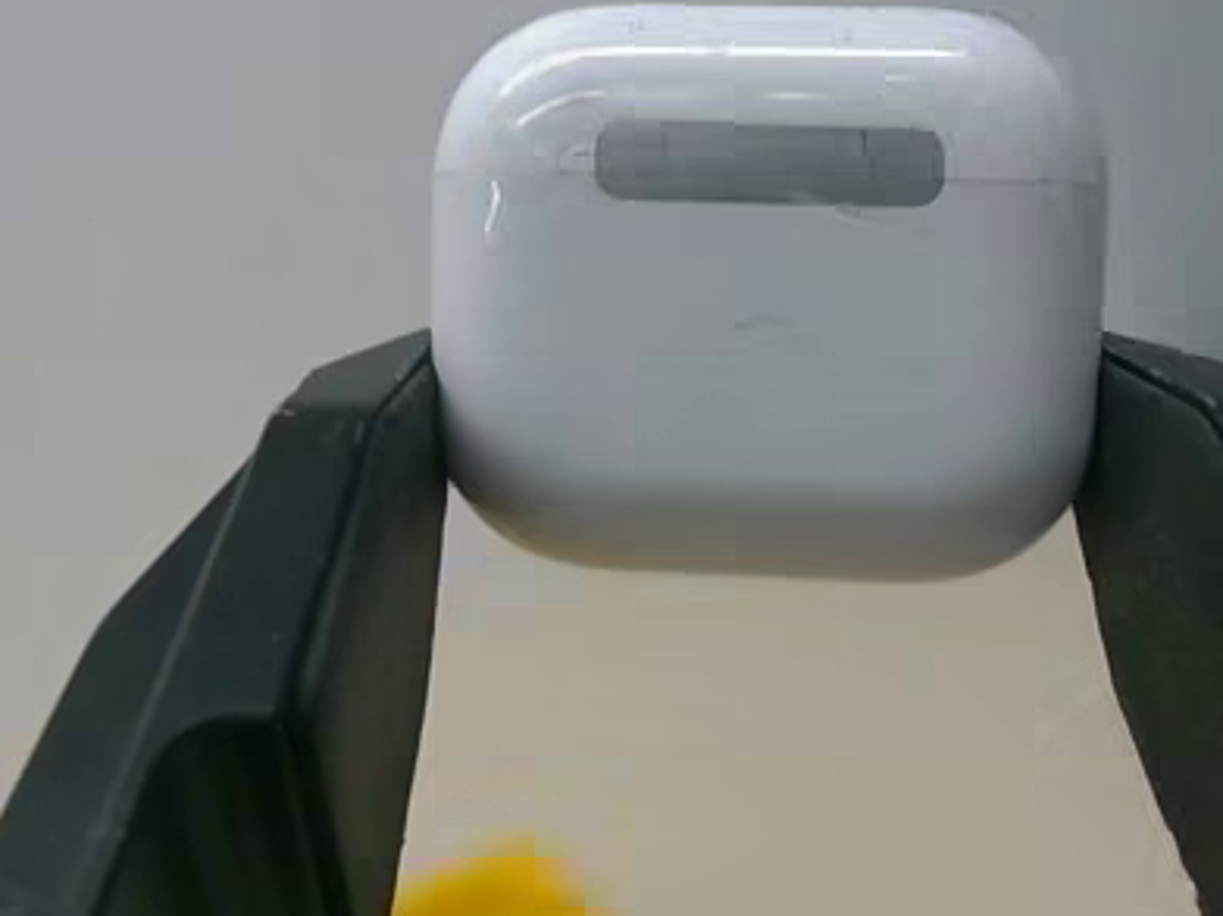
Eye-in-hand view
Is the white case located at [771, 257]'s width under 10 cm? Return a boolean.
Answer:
true
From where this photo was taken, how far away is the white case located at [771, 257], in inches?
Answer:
3.4
